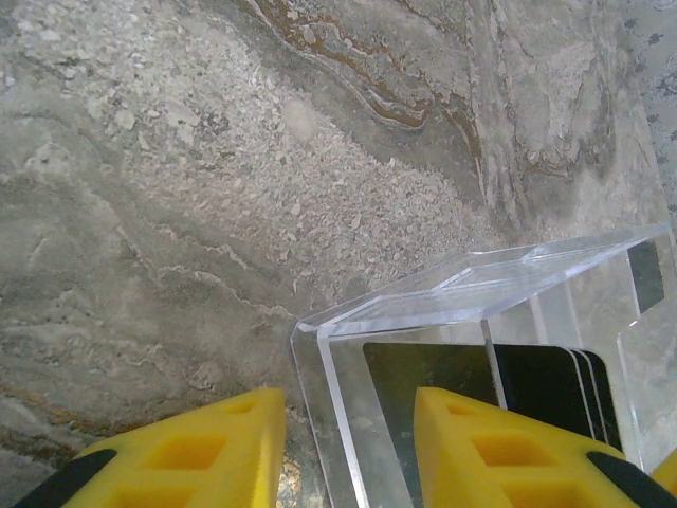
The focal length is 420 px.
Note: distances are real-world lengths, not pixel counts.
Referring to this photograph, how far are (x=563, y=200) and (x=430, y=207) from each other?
139 mm

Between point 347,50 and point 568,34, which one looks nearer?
point 347,50

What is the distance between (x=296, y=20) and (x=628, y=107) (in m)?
0.41

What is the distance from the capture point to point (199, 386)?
0.09 m

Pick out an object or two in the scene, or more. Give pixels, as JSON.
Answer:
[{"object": "clear rigid acrylic tray", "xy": [476, 287]}]

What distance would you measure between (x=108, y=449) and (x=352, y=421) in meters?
0.07

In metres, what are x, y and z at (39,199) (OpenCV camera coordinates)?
(-0.056, -0.010, 0.076)

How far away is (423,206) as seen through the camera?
15.5 cm

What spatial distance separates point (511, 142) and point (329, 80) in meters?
0.12

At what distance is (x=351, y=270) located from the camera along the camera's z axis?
0.414 feet

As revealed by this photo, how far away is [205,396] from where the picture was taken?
0.09 m

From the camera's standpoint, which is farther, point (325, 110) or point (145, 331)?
point (325, 110)

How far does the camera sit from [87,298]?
7.9 centimetres

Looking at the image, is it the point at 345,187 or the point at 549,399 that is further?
the point at 345,187

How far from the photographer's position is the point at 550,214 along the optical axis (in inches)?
9.25

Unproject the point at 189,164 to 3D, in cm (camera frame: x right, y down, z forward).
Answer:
(-3.6, -2.1, 9.6)

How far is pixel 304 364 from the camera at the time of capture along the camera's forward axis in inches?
4.34

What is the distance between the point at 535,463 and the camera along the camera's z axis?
0.217 ft
